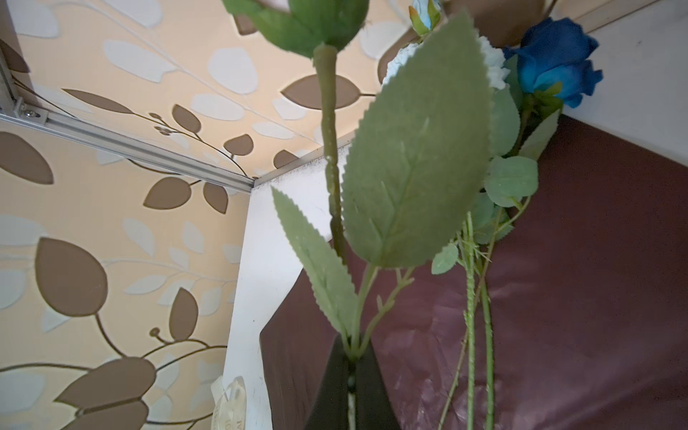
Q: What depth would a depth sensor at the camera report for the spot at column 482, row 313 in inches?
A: Looks like 8.8 inches.
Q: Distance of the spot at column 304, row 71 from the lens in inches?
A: Somewhere near 12.6 inches.
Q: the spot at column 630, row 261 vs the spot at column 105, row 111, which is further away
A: The more distant is the spot at column 105, row 111.
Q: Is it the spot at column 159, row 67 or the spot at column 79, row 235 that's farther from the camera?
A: The farther one is the spot at column 79, row 235.
